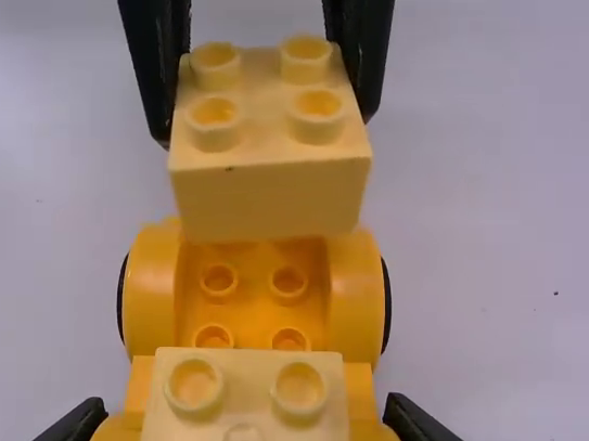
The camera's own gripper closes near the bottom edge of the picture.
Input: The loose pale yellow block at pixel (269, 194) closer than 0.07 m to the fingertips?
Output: Yes
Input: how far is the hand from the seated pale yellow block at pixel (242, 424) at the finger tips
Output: 3.1 cm
